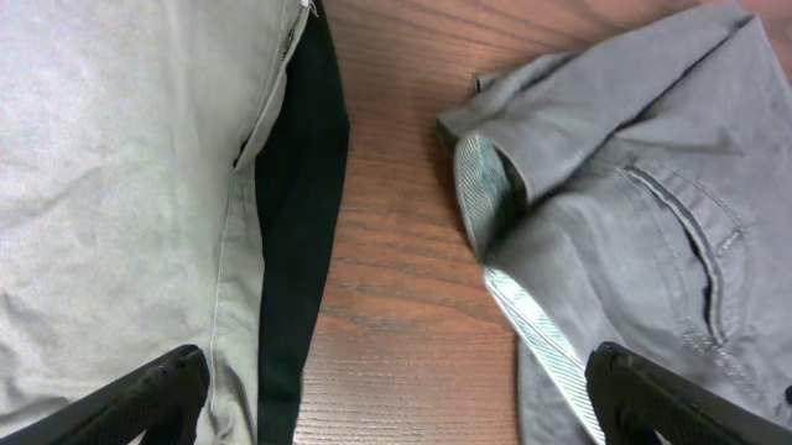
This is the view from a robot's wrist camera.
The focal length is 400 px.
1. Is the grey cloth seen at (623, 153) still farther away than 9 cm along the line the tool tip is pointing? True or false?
True
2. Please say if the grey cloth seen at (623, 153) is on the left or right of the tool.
Right
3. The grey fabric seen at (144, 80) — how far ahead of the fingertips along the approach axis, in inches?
5.6 in
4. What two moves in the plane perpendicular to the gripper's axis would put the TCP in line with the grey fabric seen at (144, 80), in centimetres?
12.9 cm left, 4.8 cm up
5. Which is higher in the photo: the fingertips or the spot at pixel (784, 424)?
The fingertips
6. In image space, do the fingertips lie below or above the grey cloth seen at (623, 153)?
Below
